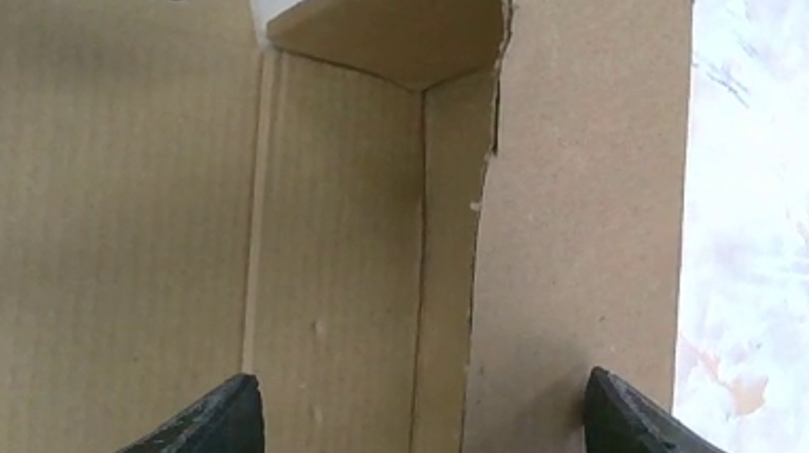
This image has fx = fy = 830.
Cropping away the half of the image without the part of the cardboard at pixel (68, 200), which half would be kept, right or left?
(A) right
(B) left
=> (B)
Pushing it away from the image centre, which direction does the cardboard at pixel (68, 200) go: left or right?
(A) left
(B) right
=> (A)
